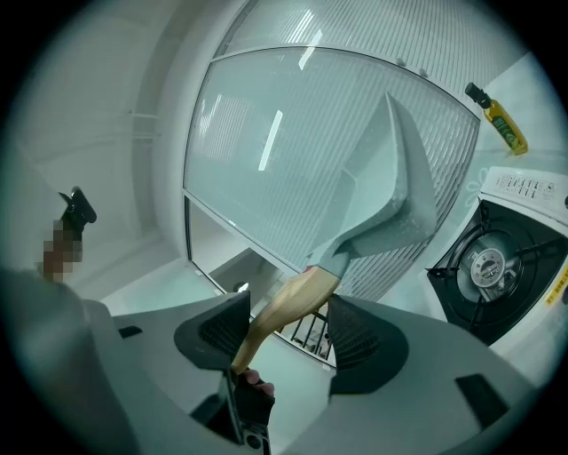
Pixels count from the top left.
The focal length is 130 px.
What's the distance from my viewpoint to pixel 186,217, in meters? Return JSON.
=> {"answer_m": 1.138}
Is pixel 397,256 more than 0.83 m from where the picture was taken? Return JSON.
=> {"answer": false}
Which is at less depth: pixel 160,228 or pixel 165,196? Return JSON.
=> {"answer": "pixel 165,196"}
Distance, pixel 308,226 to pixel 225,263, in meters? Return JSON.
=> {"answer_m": 1.401}
